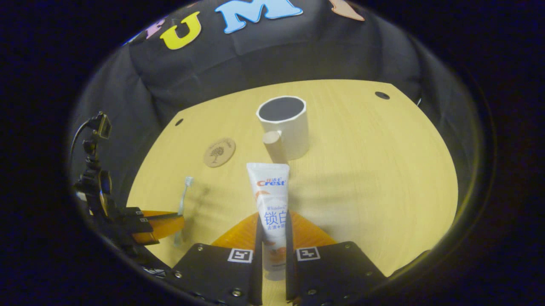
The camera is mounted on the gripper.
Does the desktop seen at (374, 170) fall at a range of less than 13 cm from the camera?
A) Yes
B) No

B

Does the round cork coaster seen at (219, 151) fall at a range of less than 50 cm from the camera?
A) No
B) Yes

B

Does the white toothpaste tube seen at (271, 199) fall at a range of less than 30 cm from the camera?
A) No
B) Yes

B

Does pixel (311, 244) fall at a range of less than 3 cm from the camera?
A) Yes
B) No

B

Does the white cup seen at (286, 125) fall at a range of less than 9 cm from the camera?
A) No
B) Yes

A

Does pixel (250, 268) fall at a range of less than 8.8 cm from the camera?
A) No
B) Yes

B

